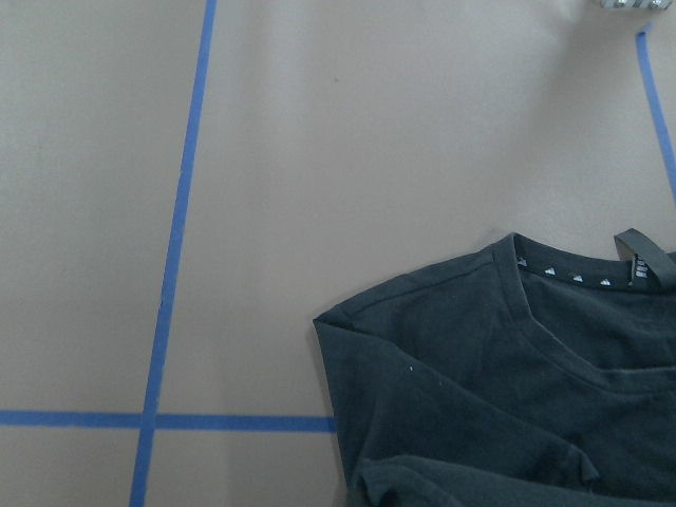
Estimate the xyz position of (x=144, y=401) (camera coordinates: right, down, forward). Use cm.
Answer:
(-13.3, 10.0, 33.7)

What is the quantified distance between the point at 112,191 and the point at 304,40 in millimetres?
217

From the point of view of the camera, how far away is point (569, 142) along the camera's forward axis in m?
0.411

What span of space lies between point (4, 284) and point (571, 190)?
1.463 feet

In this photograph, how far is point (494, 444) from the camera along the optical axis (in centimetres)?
31.9

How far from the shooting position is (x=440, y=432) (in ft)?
1.059

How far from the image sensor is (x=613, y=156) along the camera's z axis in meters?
0.406

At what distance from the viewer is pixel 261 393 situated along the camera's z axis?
339 mm

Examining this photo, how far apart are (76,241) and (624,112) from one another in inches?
18.31

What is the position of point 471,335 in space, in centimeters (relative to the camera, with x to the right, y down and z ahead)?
(9.4, 5.6, 34.8)

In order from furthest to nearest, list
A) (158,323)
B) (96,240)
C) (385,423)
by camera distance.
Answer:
(96,240)
(158,323)
(385,423)

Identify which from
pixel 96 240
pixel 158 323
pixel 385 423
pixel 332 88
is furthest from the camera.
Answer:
pixel 332 88

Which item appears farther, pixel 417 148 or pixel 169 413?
pixel 417 148

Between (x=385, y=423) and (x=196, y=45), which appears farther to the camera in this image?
(x=196, y=45)

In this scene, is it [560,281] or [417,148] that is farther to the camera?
[417,148]

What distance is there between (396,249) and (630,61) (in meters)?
0.284

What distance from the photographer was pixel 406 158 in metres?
0.405

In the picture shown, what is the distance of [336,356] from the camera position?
1.118 ft

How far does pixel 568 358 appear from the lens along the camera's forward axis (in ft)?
1.119

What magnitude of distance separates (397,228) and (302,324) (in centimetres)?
10.5

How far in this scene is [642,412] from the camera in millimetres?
326

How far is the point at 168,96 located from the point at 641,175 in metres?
0.403

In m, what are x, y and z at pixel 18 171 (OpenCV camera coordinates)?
(-0.263, -0.070, 0.403)
